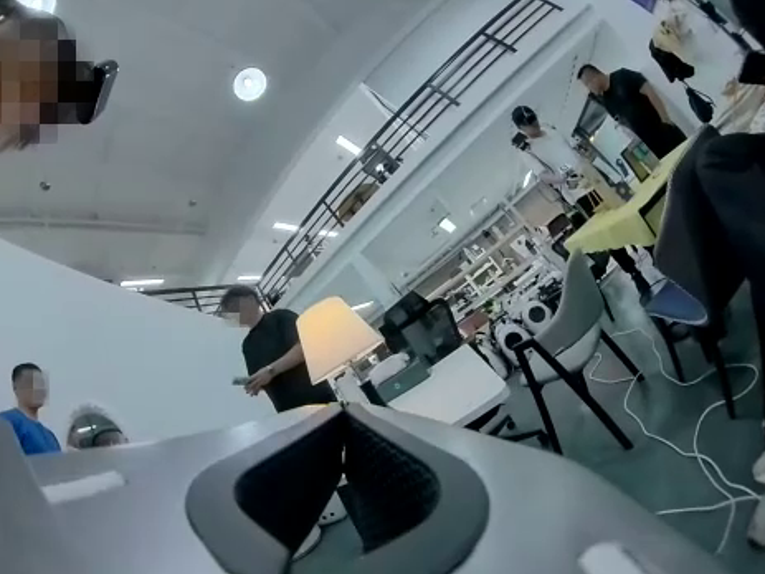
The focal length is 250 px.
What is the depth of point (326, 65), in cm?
341.9
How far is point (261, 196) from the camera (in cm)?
521.9
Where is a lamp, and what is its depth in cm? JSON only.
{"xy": [336, 336], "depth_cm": 57.6}
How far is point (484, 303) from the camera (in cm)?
330.6
